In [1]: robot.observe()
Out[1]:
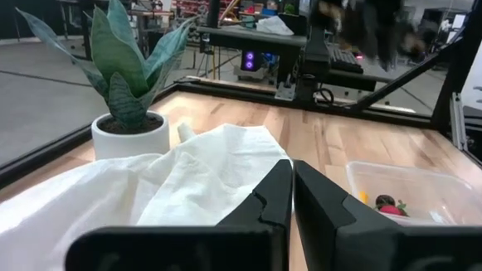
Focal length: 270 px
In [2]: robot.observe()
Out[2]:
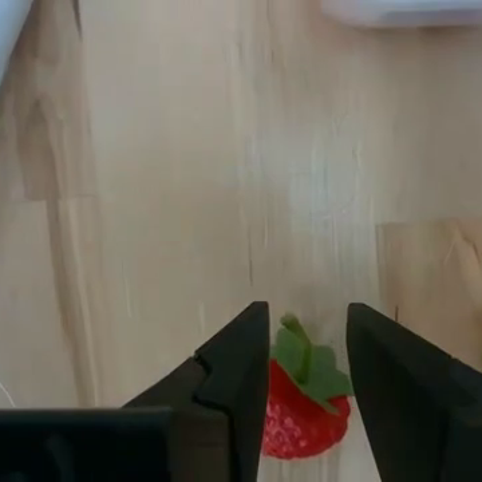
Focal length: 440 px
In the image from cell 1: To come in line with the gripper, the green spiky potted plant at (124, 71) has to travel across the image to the right.
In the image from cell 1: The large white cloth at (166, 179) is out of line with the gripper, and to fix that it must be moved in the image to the right.
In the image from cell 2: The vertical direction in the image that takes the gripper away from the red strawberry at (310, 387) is up.
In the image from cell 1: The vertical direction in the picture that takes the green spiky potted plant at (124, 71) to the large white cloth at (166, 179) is down.
